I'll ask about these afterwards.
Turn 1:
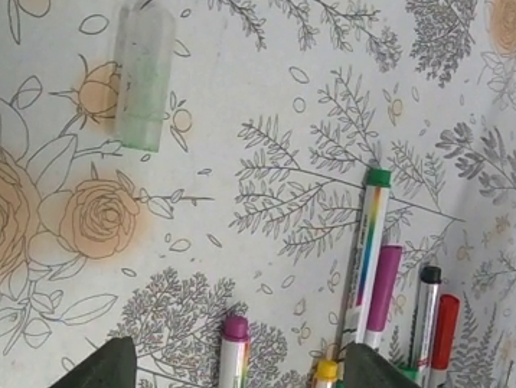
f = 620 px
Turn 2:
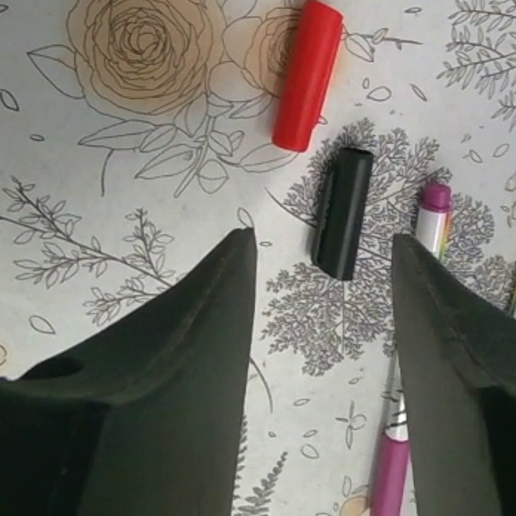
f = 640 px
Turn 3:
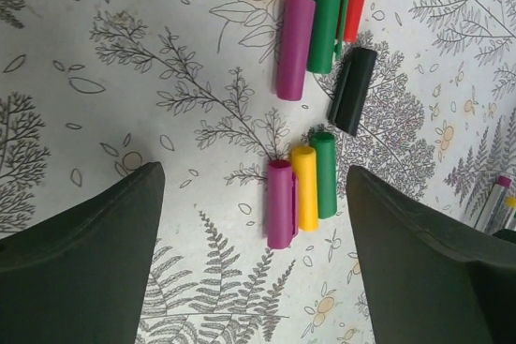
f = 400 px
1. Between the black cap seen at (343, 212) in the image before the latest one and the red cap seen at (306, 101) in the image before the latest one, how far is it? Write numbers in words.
four centimetres
